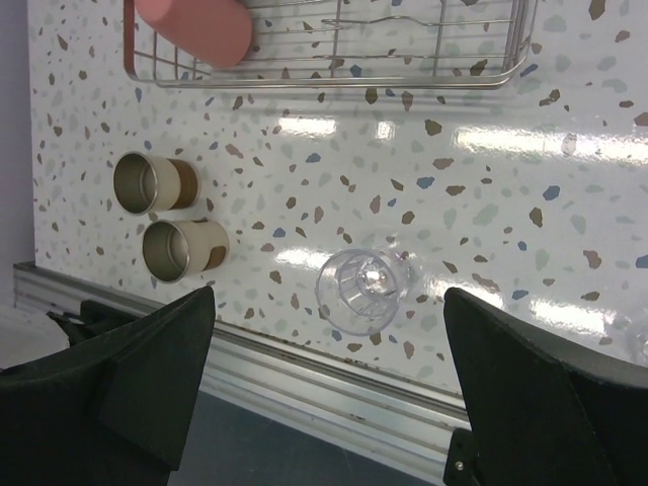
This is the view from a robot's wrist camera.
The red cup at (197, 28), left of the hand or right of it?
left
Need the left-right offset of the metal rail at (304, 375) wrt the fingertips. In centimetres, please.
3.5 cm left
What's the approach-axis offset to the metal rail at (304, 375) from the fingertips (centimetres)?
12.2 cm
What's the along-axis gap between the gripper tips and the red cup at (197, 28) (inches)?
13.5 in
